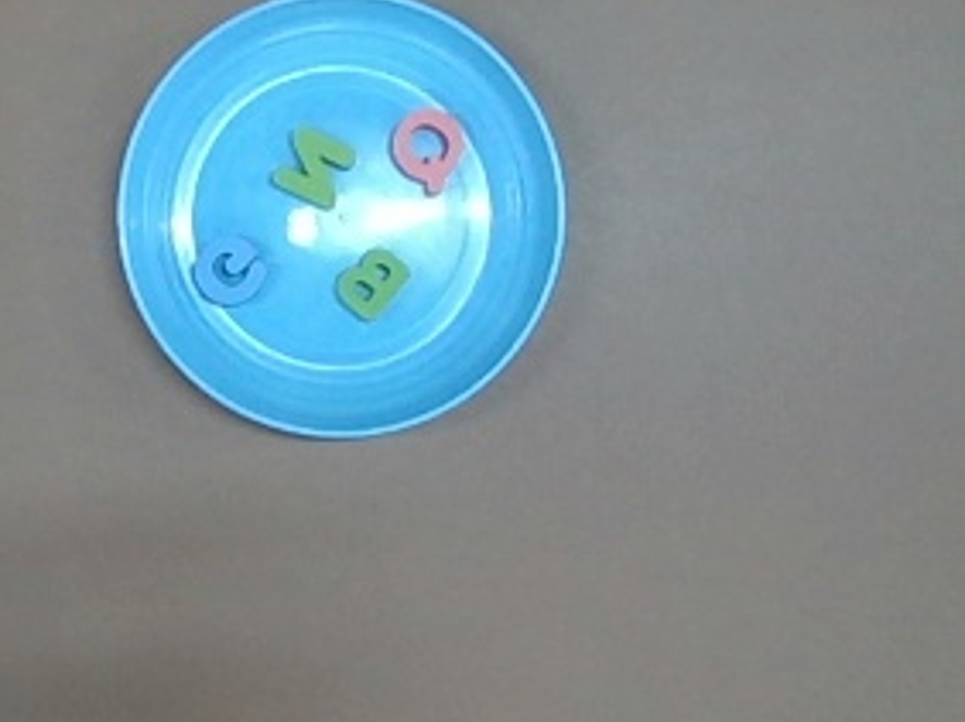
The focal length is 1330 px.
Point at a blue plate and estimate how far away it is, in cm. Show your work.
Location: (299, 350)
Opposite edges: (118, 213), (562, 213)
Size in the image = 562 − 118 = 444 px
Physical size ≈ 19.8 cm
Depth = focal length × physical size ÷ size in the image = 1330 × 19.8 ÷ 444 = 59.3 cm
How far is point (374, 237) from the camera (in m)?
0.604
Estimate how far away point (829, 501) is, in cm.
61.2
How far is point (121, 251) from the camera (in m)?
0.587
